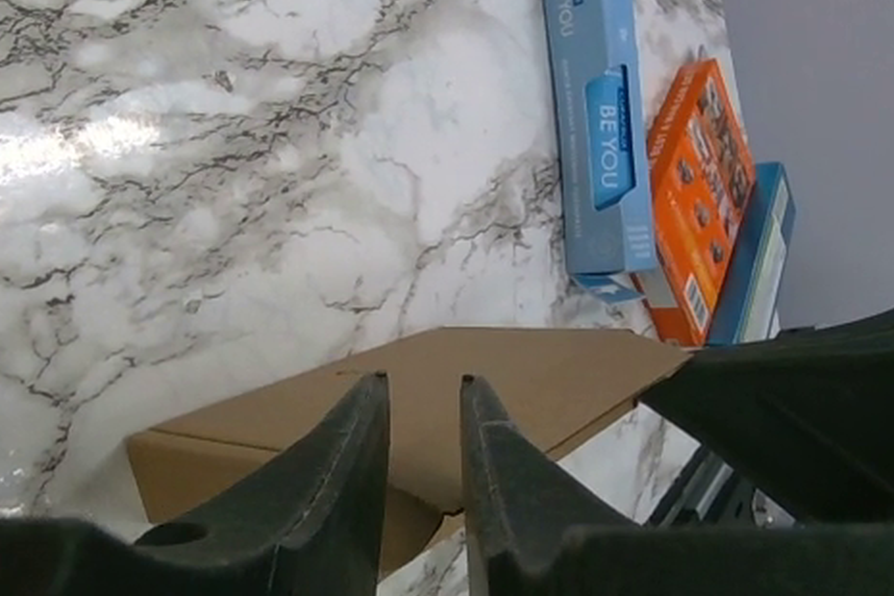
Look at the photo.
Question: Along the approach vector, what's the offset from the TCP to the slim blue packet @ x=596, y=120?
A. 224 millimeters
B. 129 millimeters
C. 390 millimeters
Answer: A

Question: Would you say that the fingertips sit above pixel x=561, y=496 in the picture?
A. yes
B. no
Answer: A

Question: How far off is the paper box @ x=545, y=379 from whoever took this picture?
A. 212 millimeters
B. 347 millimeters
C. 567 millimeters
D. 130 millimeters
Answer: A

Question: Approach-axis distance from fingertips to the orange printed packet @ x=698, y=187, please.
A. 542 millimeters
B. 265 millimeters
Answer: B

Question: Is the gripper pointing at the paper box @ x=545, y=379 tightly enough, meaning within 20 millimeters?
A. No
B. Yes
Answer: A

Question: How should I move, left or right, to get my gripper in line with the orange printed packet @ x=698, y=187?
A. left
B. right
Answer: B

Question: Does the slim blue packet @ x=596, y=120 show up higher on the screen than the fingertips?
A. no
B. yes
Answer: B

